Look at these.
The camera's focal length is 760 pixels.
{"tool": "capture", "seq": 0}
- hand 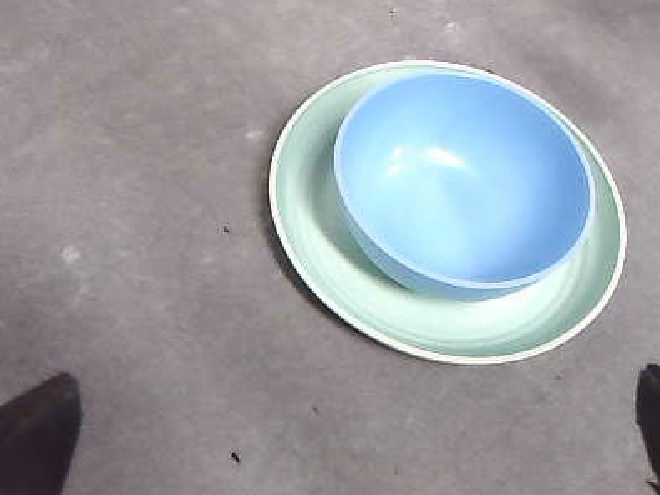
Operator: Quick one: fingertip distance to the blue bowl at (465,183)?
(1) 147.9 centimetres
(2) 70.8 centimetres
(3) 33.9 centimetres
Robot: 3
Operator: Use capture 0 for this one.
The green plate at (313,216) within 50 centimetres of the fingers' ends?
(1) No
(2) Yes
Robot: 2
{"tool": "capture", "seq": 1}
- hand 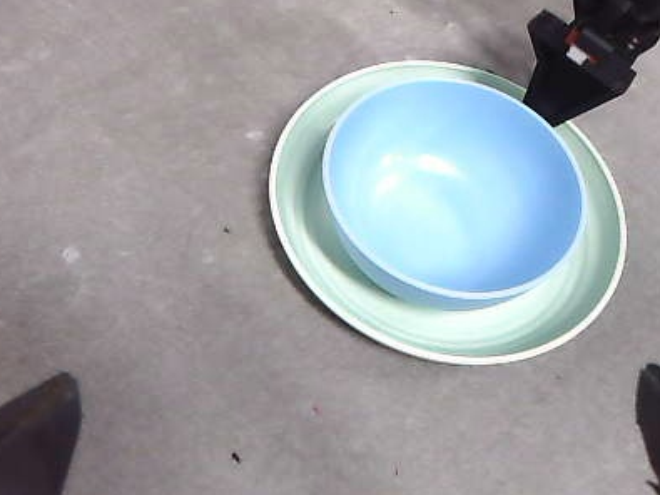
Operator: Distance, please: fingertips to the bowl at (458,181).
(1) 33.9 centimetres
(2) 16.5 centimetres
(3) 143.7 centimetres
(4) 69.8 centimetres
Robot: 1
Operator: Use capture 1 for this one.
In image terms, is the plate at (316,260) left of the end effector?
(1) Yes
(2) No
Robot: 1
